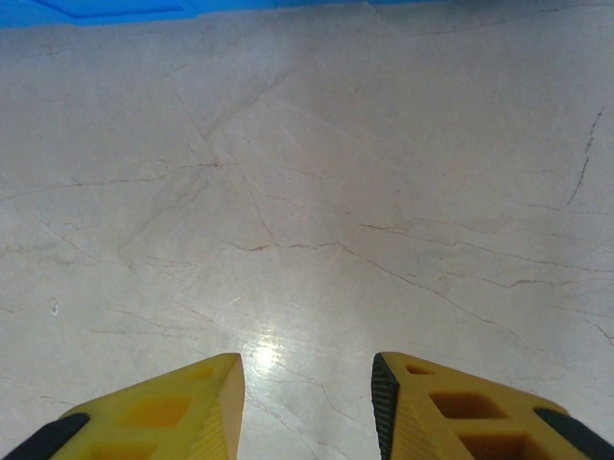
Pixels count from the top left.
1. Please report the distance between the lens and the surface at <332, 152>.
a. 20.0 cm b. 28.6 cm
a
2. Is the gap between the camera and the surface at <548, 244> smaller than 11 cm?
a. Yes b. No
b
3. Estimate the camera's range to the surface at <49, 125>.
a. 12.1 cm b. 23.8 cm
b
4. Between the surface at <548, 244> and the surface at <332, 152>, how far is it?
a. 11.6 cm b. 23.0 cm
a
5. Please estimate how far the surface at <49, 125> lies from the surface at <242, 131>.
a. 20.5 cm b. 8.4 cm c. 13.1 cm
c
6. Can you tell me whether the surface at <321, 81> or the surface at <171, 335> is closer to the camera?
a. the surface at <171, 335> b. the surface at <321, 81>
b
7. Please compute the straight-line distance between the surface at <171, 335> and the surface at <285, 55>.
a. 18.2 cm b. 8.4 cm c. 39.8 cm
a
